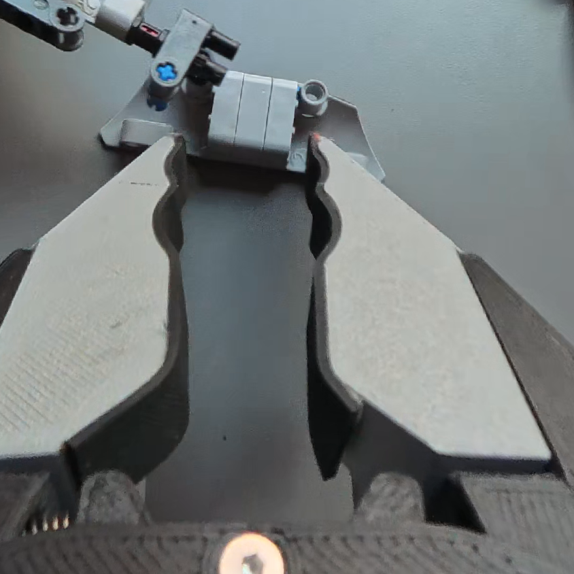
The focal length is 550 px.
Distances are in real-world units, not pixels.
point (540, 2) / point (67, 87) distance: 15.6 centimetres
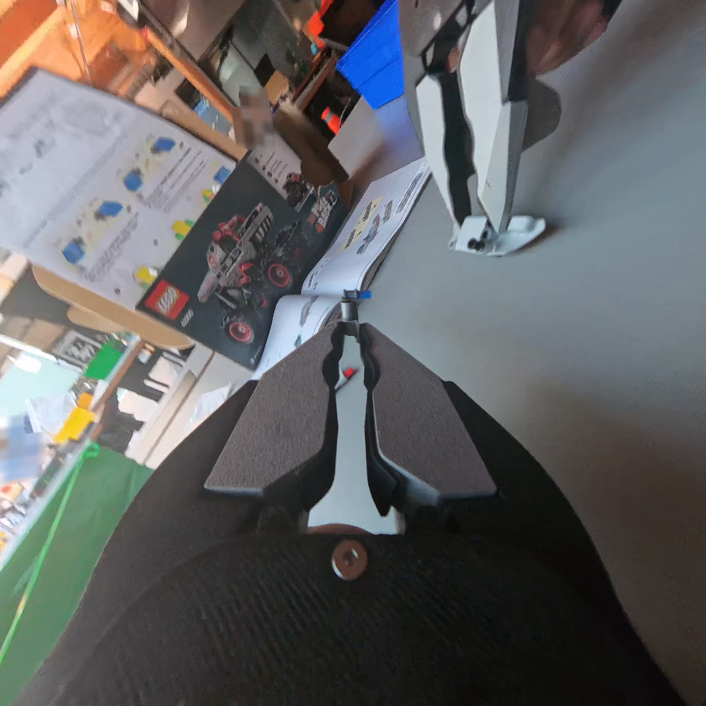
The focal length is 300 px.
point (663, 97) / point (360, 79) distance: 56.7 centimetres
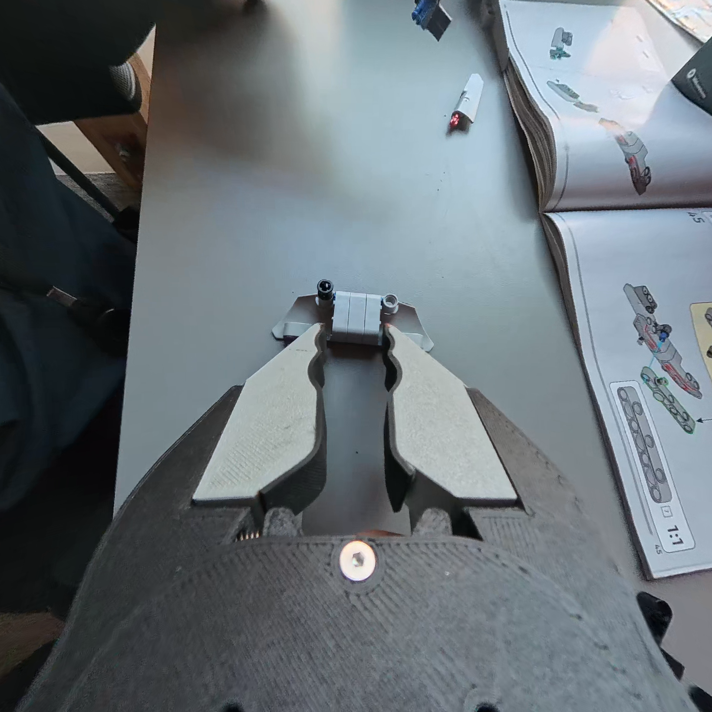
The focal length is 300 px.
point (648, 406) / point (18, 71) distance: 47.7 centimetres
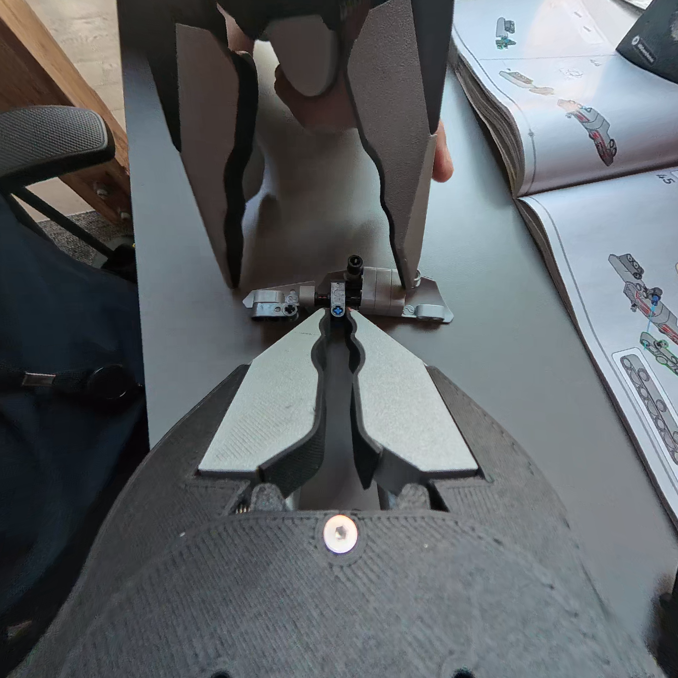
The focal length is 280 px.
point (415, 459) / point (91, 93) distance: 126.4 centimetres
